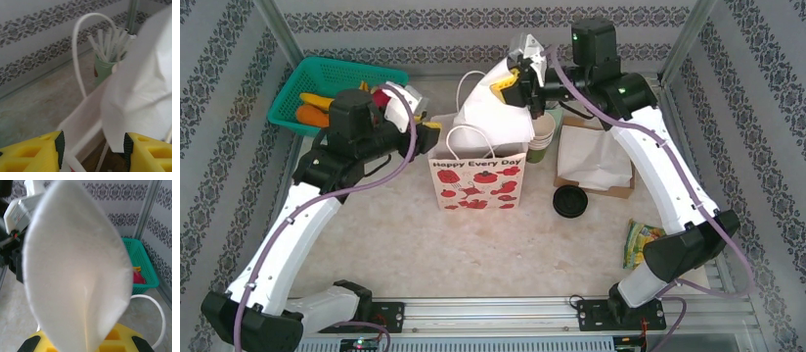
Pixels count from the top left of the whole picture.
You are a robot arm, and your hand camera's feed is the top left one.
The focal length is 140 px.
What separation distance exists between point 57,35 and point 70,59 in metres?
0.14

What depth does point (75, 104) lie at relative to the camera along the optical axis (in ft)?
1.68

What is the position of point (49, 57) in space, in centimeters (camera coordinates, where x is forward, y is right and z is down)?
(61.9, -15.8, -12.3)

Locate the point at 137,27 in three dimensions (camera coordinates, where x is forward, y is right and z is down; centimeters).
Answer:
(83.6, 31.4, -35.2)

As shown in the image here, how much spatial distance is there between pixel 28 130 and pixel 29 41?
312mm

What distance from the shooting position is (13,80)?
56.7 cm

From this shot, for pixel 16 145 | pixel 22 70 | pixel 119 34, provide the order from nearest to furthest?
pixel 16 145 → pixel 119 34 → pixel 22 70

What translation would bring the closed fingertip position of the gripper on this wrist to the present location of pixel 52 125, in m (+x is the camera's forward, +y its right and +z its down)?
(0.369, -0.113, 0.093)

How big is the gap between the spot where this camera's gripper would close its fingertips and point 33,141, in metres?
0.04

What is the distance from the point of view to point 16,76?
565 millimetres

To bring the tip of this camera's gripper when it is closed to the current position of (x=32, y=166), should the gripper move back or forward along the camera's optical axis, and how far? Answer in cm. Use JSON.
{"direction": "back", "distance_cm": 3.7}

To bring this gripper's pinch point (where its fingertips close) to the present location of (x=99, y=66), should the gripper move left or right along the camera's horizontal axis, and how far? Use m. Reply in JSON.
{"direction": "right", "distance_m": 0.038}

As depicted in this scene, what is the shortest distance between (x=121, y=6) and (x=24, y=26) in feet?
1.71

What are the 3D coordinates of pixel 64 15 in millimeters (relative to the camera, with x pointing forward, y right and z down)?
(559, -85, -276)

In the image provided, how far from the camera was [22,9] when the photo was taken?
0.45 m

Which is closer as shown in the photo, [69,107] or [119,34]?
[119,34]

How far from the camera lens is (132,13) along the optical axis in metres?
0.80

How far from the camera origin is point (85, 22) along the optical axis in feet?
2.11

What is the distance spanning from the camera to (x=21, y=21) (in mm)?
471

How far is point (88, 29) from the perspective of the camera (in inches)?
26.80

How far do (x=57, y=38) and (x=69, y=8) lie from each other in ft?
0.42

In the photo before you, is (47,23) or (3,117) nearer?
(3,117)

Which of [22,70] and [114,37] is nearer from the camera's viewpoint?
[114,37]

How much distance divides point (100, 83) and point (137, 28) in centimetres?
55.1

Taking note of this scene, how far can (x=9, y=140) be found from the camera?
438 millimetres

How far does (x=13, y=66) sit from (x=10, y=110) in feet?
0.54

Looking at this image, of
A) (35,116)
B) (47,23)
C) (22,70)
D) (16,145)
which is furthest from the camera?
(22,70)
